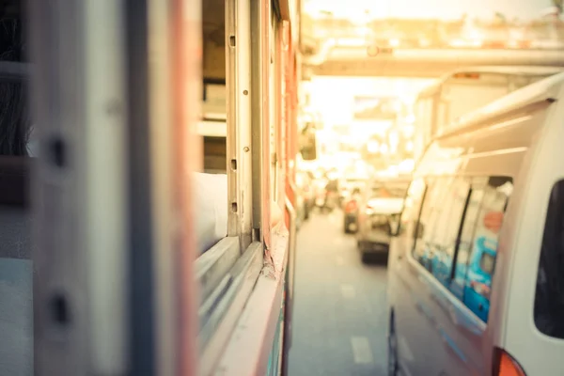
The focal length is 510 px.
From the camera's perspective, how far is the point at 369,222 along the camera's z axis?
33.1 ft

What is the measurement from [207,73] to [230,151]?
2.03m

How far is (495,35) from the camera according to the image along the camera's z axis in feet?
57.5

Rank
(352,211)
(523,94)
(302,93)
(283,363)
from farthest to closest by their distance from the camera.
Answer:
(352,211) → (302,93) → (283,363) → (523,94)

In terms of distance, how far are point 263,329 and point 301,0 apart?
4.00 meters

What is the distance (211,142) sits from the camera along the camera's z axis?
148 inches

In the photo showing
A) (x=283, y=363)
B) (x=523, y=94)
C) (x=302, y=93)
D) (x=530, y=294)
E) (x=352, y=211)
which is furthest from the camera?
(x=352, y=211)

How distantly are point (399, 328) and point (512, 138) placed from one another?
225 cm

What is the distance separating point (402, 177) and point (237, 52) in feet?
29.3

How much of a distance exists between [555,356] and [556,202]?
52cm

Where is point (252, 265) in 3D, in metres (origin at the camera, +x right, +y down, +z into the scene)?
(-0.11, 0.30, 1.95)

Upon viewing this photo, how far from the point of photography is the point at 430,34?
1798cm

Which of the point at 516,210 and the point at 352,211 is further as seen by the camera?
the point at 352,211

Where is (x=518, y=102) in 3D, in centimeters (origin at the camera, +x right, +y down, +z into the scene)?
(96, -34, 207)

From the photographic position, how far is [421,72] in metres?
15.5

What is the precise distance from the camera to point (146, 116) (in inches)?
24.3

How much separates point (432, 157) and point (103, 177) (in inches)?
131

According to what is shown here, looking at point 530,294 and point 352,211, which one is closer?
point 530,294

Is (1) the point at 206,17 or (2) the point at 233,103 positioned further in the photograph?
(1) the point at 206,17

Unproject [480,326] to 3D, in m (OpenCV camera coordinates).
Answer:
(0.79, 0.55, 2.02)

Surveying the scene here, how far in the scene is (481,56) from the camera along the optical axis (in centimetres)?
1450

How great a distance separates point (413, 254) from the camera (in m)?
3.75

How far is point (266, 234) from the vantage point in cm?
220
